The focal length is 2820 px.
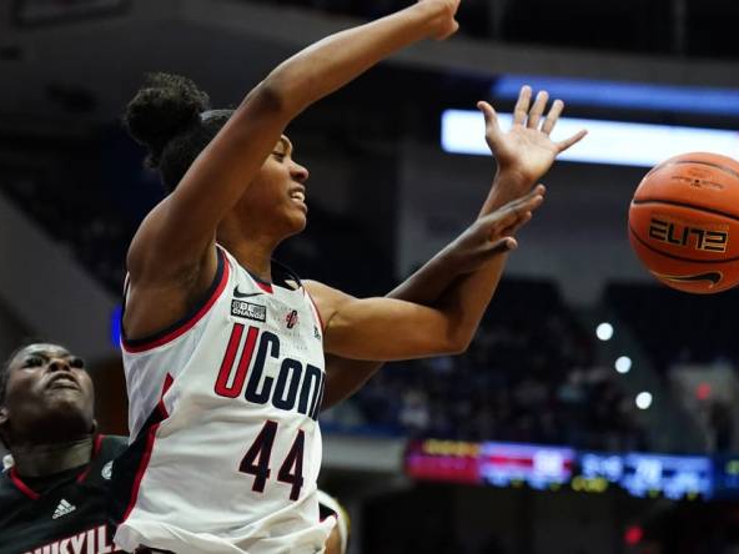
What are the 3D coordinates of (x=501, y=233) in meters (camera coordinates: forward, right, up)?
(6.74, 0.31, 0.10)

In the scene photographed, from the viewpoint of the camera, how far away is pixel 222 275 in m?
5.87

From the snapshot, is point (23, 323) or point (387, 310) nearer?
point (387, 310)

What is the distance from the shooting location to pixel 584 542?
164 feet

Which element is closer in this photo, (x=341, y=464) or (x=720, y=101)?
(x=341, y=464)

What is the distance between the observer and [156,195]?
2016 inches

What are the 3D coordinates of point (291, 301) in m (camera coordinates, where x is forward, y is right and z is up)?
(6.14, -0.17, -0.05)

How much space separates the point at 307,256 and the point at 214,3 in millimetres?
6976

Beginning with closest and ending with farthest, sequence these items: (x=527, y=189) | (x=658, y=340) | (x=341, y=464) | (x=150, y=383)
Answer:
(x=150, y=383)
(x=527, y=189)
(x=341, y=464)
(x=658, y=340)

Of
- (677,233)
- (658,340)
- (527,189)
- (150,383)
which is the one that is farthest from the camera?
(658,340)

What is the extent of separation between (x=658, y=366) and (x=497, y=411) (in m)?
4.35

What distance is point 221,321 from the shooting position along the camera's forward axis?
577cm

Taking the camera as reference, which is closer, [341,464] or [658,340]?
[341,464]

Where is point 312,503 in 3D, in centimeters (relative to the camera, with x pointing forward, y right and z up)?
(598, -12, -48)

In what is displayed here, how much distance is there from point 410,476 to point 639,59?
10.4 meters

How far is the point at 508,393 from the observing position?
44.3 meters

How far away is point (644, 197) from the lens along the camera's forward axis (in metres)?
8.95

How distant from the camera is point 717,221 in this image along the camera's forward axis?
8.42 m

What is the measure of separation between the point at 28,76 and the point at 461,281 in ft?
131

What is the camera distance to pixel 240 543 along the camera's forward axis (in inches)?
222

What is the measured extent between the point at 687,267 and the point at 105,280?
116 ft

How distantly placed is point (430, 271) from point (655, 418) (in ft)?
118

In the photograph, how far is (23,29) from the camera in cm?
4277
